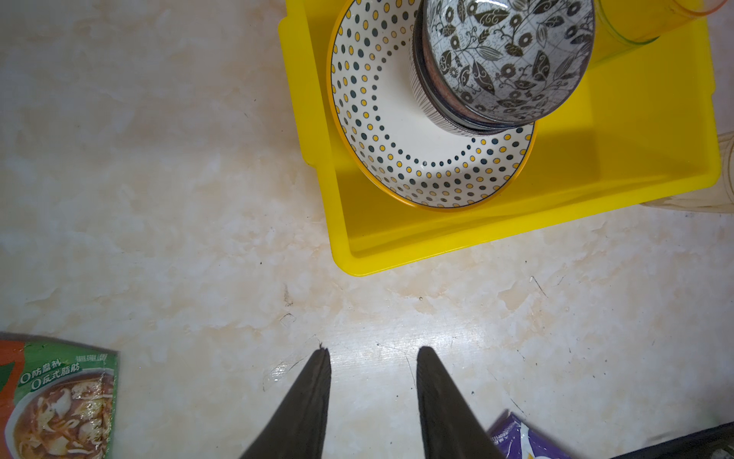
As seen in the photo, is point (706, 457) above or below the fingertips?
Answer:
below
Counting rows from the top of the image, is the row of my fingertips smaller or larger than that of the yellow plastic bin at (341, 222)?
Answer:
larger
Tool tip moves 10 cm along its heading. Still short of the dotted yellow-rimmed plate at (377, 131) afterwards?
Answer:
yep
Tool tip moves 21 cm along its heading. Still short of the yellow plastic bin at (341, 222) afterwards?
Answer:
nope
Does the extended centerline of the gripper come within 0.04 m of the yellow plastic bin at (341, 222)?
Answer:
yep
